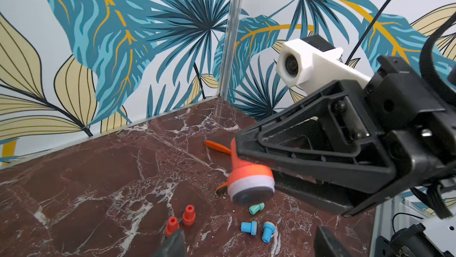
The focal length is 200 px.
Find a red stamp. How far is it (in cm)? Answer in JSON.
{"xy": [251, 179], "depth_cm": 10.2}
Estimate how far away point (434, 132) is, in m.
0.093
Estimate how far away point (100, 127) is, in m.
0.586
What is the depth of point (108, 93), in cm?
56.4
